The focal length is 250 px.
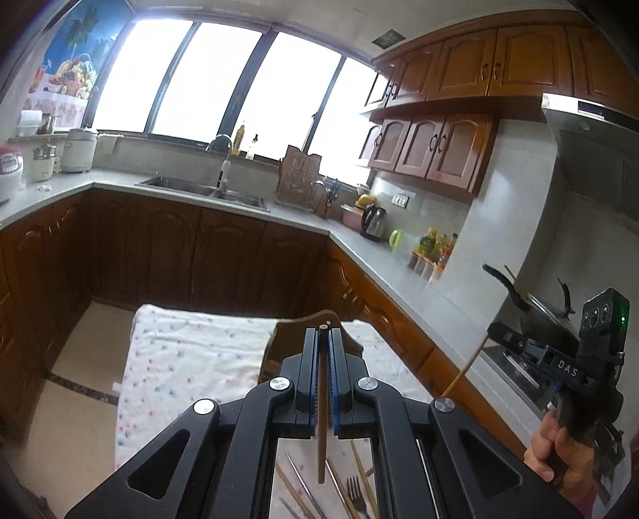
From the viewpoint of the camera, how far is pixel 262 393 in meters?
0.072

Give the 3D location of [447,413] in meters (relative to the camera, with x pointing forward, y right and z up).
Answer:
(0.061, 0.039, -0.043)

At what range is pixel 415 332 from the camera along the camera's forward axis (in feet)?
2.458

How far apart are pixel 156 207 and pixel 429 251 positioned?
154.7 centimetres

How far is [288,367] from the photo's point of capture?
91mm

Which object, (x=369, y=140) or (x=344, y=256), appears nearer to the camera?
(x=344, y=256)

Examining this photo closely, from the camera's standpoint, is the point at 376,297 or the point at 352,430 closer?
the point at 352,430

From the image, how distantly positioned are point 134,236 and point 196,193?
0.509 metres

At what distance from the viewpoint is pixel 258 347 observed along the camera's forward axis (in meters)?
0.520

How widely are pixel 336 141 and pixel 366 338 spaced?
1685mm

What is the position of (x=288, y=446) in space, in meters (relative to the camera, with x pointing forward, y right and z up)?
(0.322, -0.047, -0.271)

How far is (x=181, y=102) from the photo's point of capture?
1305mm

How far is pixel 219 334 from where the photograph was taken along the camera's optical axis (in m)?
0.513

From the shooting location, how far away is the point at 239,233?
4.319 ft

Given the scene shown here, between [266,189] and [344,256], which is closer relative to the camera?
[344,256]

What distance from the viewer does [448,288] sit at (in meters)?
1.052

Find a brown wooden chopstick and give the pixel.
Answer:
[321, 418]

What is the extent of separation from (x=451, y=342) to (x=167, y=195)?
139.3 centimetres
